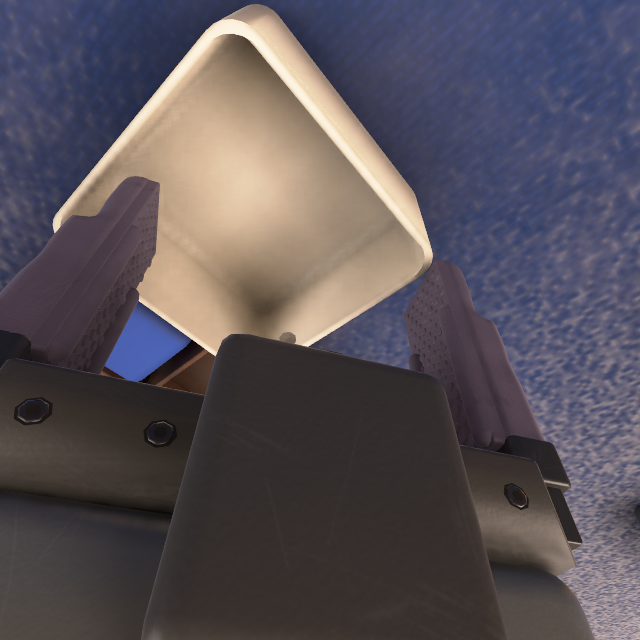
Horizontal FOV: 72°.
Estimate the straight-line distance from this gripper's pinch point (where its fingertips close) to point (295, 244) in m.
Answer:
0.05

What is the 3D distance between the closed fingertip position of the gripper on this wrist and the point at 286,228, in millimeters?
49

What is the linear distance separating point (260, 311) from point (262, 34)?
13.3 centimetres

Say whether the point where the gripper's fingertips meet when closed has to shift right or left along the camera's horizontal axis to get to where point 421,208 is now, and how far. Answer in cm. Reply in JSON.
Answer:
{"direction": "right", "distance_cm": 5.4}

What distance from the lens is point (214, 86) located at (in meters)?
0.16

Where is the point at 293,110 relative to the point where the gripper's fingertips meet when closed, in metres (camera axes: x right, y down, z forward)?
(-0.001, -0.057, 0.012)

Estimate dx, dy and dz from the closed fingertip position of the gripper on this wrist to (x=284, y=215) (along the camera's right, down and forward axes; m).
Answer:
(-0.007, -0.024, 0.040)

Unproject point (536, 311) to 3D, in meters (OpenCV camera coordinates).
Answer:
(0.113, -0.004, 0.229)

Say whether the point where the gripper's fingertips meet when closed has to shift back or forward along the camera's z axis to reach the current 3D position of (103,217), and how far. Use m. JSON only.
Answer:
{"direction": "back", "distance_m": 0.040}

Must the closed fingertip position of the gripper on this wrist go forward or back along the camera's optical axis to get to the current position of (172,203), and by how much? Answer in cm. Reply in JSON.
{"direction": "forward", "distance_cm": 3.9}

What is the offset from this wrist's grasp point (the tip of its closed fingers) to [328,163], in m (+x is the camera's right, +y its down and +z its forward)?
(0.012, -0.042, 0.025)

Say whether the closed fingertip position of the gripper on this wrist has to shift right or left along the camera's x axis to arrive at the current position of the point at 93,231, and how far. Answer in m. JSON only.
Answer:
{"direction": "left", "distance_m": 0.048}

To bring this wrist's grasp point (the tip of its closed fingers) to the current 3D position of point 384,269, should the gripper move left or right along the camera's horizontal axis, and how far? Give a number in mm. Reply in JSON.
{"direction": "right", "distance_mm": 34}

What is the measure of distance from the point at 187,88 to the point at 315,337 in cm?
10.5

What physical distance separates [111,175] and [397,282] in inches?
4.95

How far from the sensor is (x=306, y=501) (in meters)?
0.04

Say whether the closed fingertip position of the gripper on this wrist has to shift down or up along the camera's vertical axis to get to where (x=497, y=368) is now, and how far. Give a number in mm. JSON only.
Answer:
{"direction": "down", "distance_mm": 36}

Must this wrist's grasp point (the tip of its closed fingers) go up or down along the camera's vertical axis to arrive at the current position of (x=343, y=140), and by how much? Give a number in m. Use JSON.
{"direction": "up", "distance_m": 0.030}

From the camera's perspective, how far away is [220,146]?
0.18 meters

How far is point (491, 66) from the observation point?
0.16 metres
